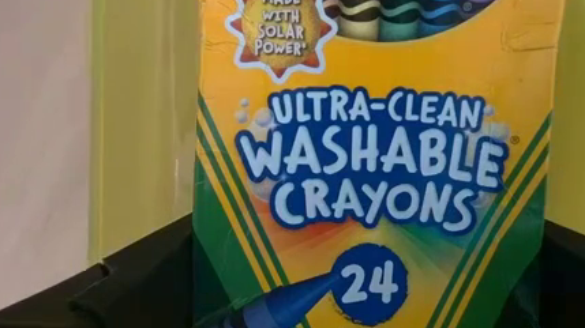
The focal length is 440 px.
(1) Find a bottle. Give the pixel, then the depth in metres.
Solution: I don't see any bottle in this image.
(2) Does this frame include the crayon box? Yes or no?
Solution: Yes
